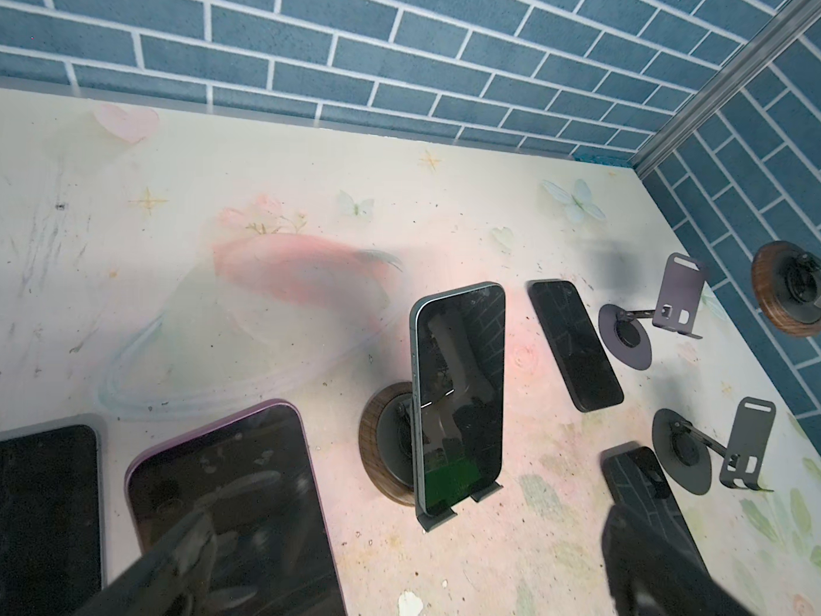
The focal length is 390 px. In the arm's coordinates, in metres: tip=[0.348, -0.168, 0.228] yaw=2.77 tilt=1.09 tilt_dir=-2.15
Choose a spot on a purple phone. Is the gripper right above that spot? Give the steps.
Purple phone: pixel (235, 468)
Going straight down, the gripper lands at: (304, 555)
Gap right in the image ≈ -0.039 m
Gap up in the image ≈ 0.029 m
Image right, in the arm's axes = (cos(yaw), sin(yaw)) = (cos(2.77), sin(2.77)) = (-0.932, 0.363)
Image up, in the arm's axes = (-sin(yaw), cos(yaw)) = (-0.363, -0.932)
Move = gap right × image right + gap up × image up = -0.039 × (-0.932, 0.363) + 0.029 × (-0.363, -0.932) = (0.026, -0.041) m
New position = tip + move = (0.348, -0.168) + (0.026, -0.041) = (0.374, -0.209) m
Length of the move = √(0.026² + (-0.041)²) = 0.049 m
Lined up (within 0.02 m)? 0.049 ≥ 0.02, so no
